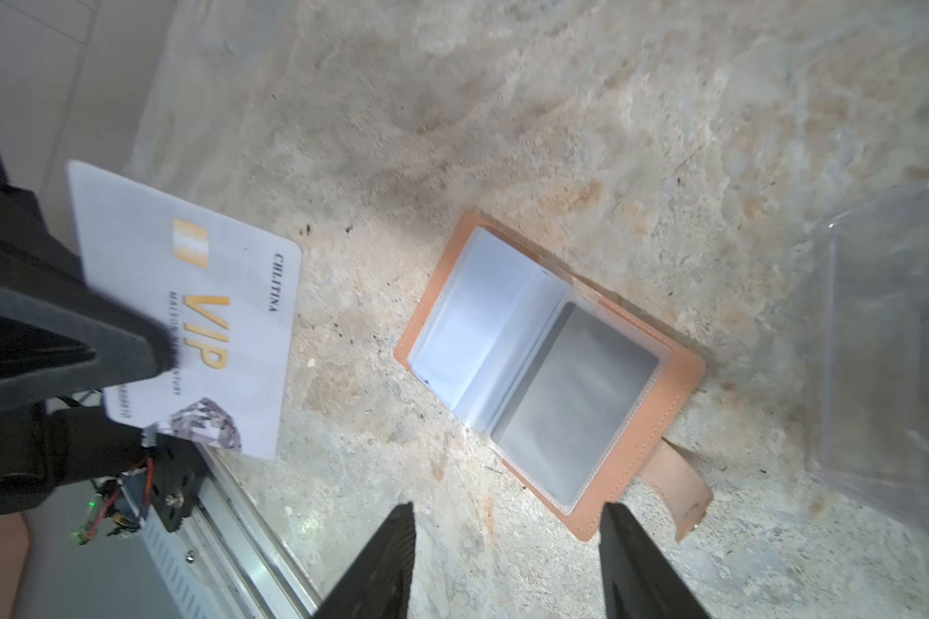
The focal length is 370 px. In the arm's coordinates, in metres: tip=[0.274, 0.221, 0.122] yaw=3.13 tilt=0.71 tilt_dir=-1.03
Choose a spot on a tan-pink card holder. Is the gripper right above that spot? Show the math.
Tan-pink card holder: at (679, 370)
Spot straight below the gripper: (599, 438)
Error right in the image ≈ 0.041 m
Error up in the image ≈ 0.033 m
Image right, in the arm's axes = (cos(yaw), sin(yaw)) = (cos(3.13), sin(3.13)) = (-1.000, 0.012)
Image up, in the arm's axes = (-sin(yaw), cos(yaw)) = (-0.012, -1.000)
Move = error right · image right + error up · image up = 0.041 · (-1.000, 0.012) + 0.033 · (-0.012, -1.000) = (-0.041, -0.033) m
Goal = tip + move = (0.274, 0.221) + (-0.041, -0.033) = (0.233, 0.188) m
Distance to move = √((-0.041)² + (-0.033)²) = 0.053 m
Lined up (within 0.02 m)? 0.053 ≥ 0.02, so no
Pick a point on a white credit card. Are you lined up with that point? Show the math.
White credit card: at (191, 313)
Spot straight below the gripper: (599, 438)
Error right in the image ≈ -0.107 m
Error up in the image ≈ 0.052 m
Image right, in the arm's axes = (cos(yaw), sin(yaw)) = (cos(3.13), sin(3.13)) = (-1.000, 0.012)
Image up, in the arm's axes = (-sin(yaw), cos(yaw)) = (-0.012, -1.000)
Move = error right · image right + error up · image up = -0.107 · (-1.000, 0.012) + 0.052 · (-0.012, -1.000) = (0.106, -0.053) m
Goal = tip + move = (0.274, 0.221) + (0.106, -0.053) = (0.380, 0.168) m
Distance to move = √(0.106² + (-0.053)²) = 0.119 m
Lined up (within 0.02 m)? 0.119 ≥ 0.02, so no
